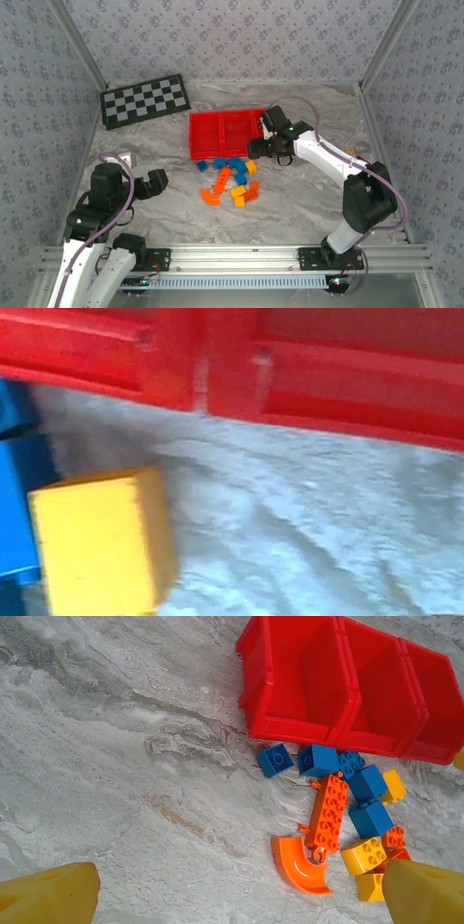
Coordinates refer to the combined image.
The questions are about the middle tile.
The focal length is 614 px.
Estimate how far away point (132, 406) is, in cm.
20.1
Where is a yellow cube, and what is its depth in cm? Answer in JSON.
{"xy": [101, 546], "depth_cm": 17.2}
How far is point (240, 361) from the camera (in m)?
0.14
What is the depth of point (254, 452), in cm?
19.4
